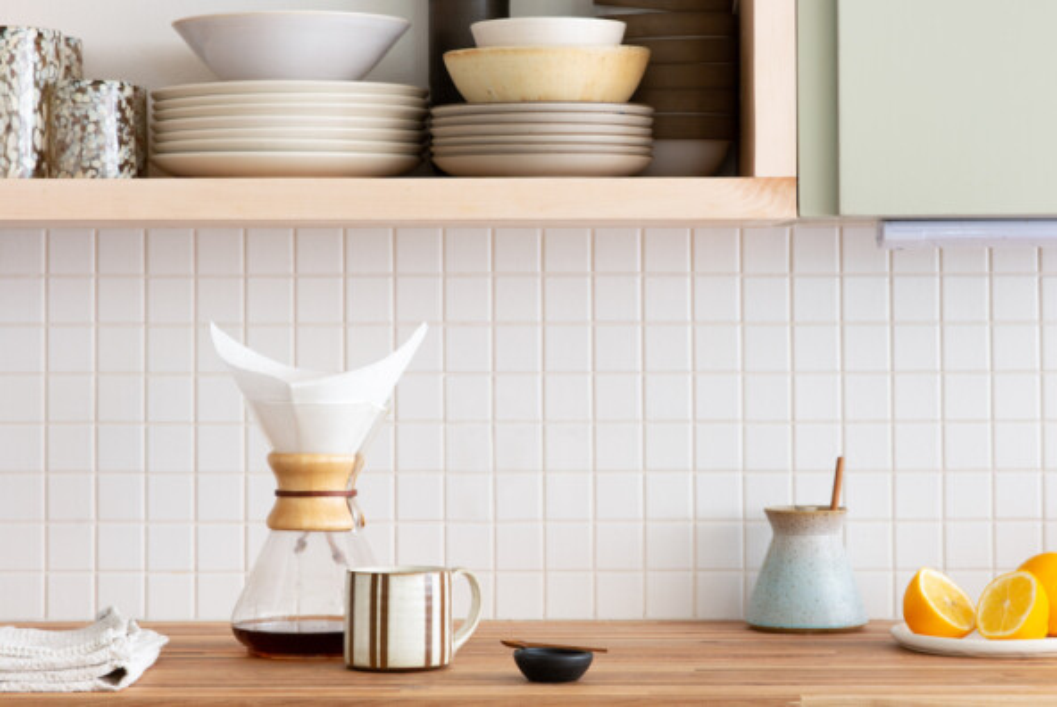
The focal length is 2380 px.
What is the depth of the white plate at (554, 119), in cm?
222.0
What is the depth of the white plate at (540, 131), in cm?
222.1
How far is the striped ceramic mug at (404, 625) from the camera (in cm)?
213.4
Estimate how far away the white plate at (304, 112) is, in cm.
222.7
